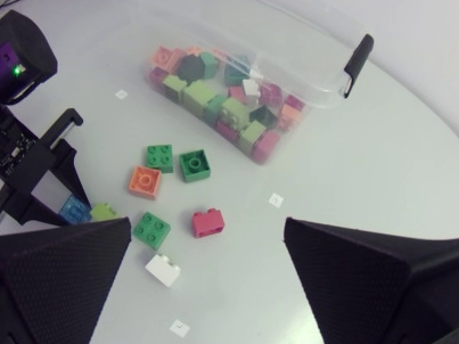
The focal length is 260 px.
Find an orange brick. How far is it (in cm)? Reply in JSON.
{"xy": [144, 187], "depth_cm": 29.9}
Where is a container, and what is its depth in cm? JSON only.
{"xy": [255, 50], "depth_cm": 19.1}
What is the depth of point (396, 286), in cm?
4.3
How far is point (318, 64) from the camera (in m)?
0.330
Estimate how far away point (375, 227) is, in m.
0.311
